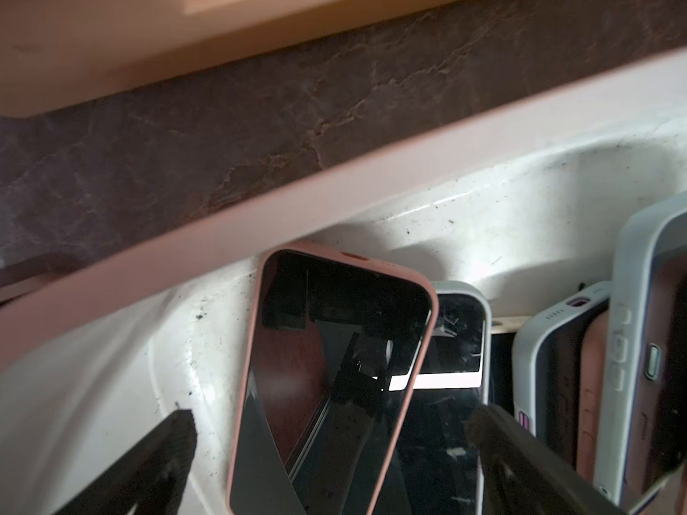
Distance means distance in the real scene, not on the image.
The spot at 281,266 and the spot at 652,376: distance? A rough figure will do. Just about 17 cm.
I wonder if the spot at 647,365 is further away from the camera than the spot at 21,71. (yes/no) Yes
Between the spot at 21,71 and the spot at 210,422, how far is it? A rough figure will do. It comes to 15 cm.
